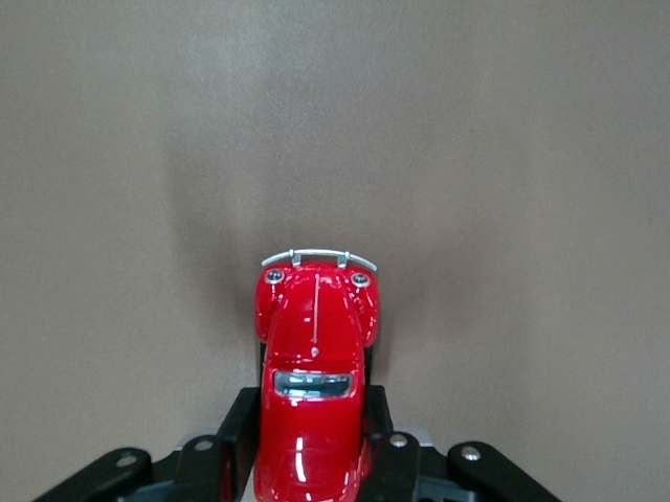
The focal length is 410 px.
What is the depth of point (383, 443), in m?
0.12
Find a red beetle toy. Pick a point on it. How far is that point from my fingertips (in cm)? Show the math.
Where the fingertips would meet: at (312, 408), depth ≈ 16.4 cm
Red beetle toy: at (317, 303), depth ≈ 13.6 cm
Forward = object depth − fingertip depth = 13.6 − 16.4 = -2.8 cm
Right of the fingertips ≈ 0.3 cm
Down from the fingertips ≈ -4.6 cm
Total distance = √(forward² + right² + down²) = √((-2.8)² + 0.3² + (-4.6)²) = 5.4 cm
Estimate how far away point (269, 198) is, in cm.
15.7
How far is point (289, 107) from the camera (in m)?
0.15
